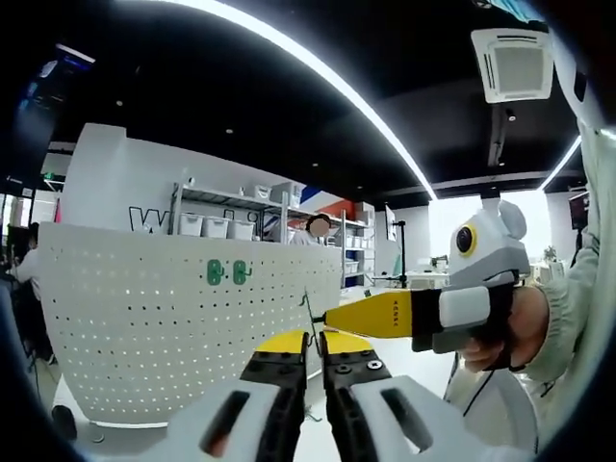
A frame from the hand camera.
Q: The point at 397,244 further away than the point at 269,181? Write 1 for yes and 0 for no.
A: 1
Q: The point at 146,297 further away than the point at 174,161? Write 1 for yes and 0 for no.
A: 0
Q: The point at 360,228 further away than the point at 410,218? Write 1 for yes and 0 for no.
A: 0
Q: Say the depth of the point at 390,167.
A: About 12.8ft
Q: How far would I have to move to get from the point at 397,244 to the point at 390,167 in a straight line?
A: About 7.8ft
